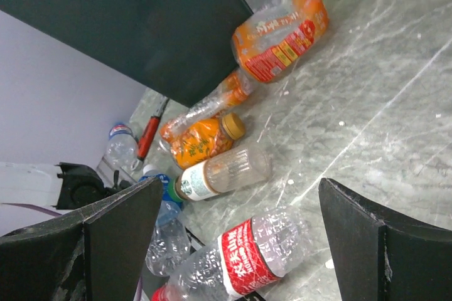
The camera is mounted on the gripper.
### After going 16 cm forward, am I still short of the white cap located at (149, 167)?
yes

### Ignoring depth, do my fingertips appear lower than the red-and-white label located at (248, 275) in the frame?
No.

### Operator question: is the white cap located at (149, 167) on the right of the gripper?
no

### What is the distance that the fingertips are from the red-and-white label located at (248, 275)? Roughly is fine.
The gap is 17 cm.

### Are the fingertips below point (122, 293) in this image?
No.

